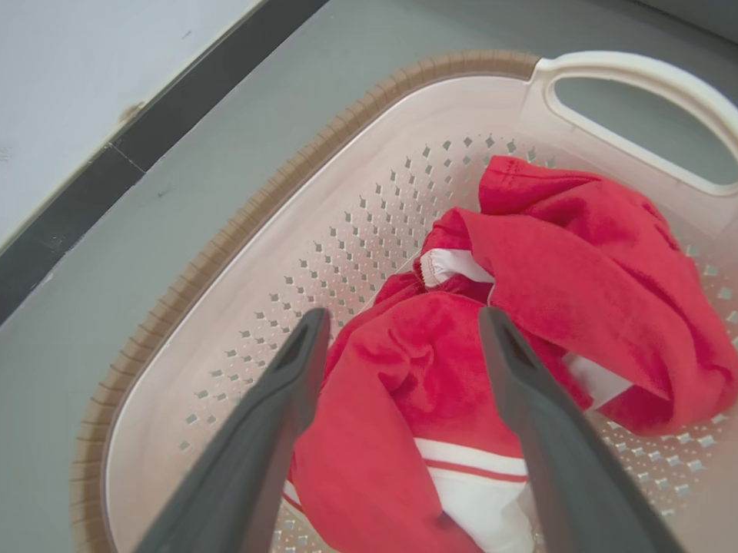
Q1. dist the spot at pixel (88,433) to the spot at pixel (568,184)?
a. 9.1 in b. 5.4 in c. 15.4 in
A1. a

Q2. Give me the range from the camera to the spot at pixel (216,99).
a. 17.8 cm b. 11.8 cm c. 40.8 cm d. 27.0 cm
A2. c

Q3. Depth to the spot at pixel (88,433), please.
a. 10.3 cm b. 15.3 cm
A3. b

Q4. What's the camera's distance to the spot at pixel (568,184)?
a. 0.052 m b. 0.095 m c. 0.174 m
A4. c

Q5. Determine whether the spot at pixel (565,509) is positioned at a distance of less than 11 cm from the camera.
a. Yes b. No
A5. a

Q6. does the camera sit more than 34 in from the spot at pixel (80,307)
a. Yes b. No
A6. b

